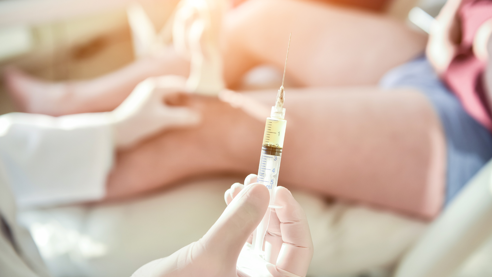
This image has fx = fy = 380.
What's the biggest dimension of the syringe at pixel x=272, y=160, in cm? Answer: 12.5
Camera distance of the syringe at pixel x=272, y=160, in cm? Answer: 21.5
